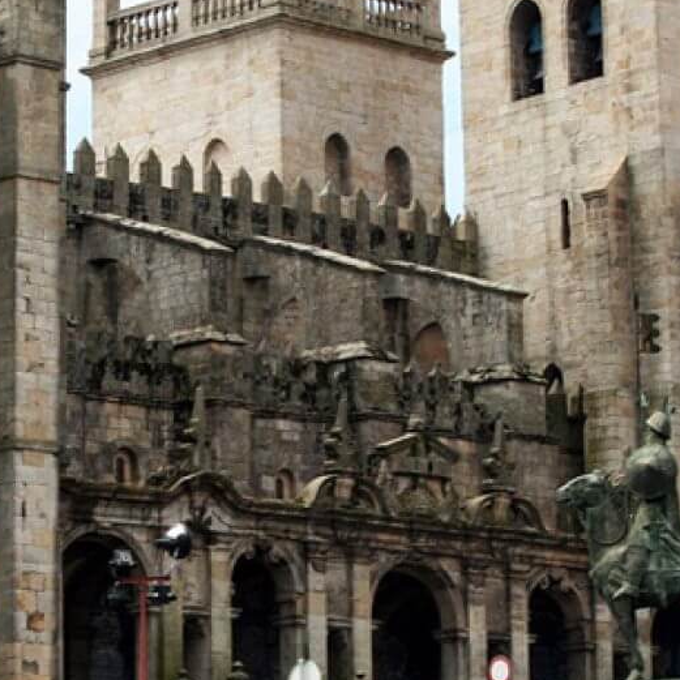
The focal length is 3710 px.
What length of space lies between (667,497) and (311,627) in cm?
2125

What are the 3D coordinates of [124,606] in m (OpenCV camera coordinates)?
(-4.09, 5.06, 70.40)

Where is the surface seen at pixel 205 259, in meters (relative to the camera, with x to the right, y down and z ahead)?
(-2.89, -1.74, 79.89)

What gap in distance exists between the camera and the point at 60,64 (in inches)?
2647

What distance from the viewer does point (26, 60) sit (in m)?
66.7

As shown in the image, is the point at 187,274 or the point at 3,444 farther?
the point at 187,274

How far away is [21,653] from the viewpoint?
210ft

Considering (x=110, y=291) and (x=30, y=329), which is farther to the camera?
(x=110, y=291)

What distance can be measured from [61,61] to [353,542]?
13.3m

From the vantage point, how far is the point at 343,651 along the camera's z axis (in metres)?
74.6

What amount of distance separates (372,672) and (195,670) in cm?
549

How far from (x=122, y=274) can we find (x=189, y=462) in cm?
767

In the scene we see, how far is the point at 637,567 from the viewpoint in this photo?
53868 millimetres

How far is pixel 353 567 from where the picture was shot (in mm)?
75304

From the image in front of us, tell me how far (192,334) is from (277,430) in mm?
2748

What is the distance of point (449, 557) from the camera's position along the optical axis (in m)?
77.6

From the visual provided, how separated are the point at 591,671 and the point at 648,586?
87.3 ft

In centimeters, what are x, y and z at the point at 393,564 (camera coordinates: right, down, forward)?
(110, 461, 7621)

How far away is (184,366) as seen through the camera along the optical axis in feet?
247

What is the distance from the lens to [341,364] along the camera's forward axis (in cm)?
7855

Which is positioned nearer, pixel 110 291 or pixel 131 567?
pixel 131 567
